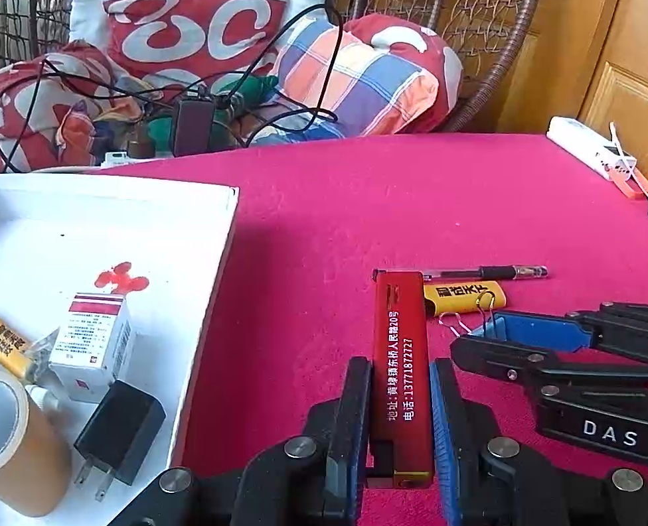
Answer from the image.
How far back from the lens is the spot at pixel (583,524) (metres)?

Approximately 0.055 metres

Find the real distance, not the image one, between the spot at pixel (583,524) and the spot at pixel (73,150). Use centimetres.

Approximately 49.1 centimetres

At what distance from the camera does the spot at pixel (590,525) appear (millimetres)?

Approximately 54 millimetres

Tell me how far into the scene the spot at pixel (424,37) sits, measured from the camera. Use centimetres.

Approximately 48.4 centimetres

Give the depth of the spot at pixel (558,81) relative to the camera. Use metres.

Approximately 0.574 metres

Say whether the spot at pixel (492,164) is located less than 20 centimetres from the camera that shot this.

No

